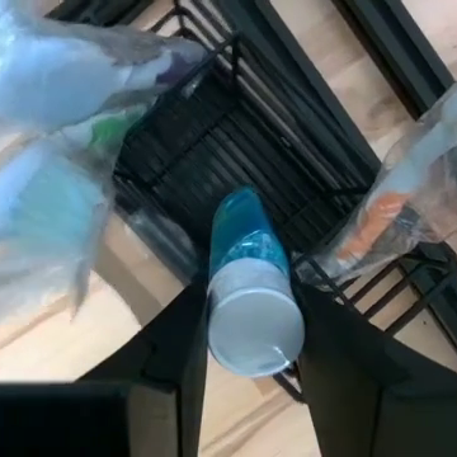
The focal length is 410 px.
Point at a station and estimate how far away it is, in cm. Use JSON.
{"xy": [225, 140], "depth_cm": 23.6}
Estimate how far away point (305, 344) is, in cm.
9.1
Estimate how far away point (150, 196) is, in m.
0.24
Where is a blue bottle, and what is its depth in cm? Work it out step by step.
Pixel: (243, 254)
Opposite edges: (208, 282), (289, 280)
Size in pixels = √((289 - 208)² + (282 - 280)²) = 81 px
True size ≈ 2.0 cm
Depth = focal length × true size / size in pixels = 410 × 2.0 / 81 = 10.1 cm
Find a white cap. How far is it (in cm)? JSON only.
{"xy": [253, 333], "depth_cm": 9.2}
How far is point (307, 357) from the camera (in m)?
0.09
